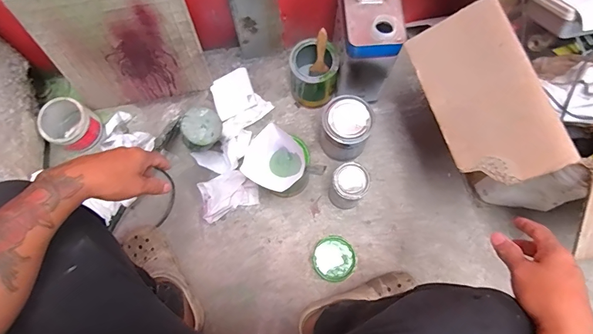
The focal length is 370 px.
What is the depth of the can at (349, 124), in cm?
79.9
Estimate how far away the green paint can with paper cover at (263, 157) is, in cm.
76.2
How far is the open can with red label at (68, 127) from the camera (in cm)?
83.9
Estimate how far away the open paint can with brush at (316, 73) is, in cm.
82.6
